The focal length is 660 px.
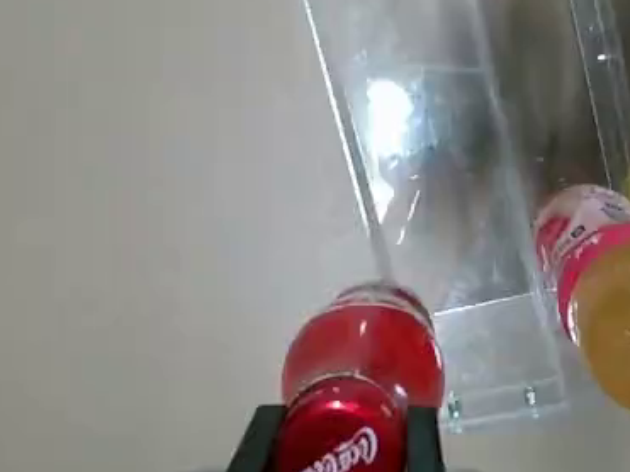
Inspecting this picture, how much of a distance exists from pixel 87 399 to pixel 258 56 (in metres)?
0.326

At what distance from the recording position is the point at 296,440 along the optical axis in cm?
13.4

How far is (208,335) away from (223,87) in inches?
7.82

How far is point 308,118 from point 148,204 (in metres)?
0.146

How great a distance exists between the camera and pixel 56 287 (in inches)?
22.33

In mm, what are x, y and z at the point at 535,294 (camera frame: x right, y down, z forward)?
(112, 30, 325)

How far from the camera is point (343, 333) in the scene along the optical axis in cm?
17.7

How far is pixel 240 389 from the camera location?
1.815 ft

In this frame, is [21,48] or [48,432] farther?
[48,432]

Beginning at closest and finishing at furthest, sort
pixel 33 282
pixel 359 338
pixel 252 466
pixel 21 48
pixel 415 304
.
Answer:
pixel 252 466 → pixel 359 338 → pixel 415 304 → pixel 21 48 → pixel 33 282

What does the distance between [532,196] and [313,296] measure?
0.605ft

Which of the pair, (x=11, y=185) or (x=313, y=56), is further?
(x=11, y=185)

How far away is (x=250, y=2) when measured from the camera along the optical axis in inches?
18.94

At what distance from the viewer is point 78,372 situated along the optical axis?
0.581m

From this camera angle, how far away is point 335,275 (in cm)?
51.3

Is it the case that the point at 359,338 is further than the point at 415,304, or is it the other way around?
the point at 415,304

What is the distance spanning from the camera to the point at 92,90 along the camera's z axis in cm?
52.2

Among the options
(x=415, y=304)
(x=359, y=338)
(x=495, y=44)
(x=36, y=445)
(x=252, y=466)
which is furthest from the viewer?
(x=36, y=445)

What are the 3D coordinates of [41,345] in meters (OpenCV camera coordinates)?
(-0.229, 0.093, 0.583)

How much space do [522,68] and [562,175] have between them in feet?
0.269

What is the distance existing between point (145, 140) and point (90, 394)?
0.226 meters

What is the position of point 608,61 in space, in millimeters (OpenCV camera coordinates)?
(203, -121, 435)

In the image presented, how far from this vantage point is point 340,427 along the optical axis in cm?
13.2
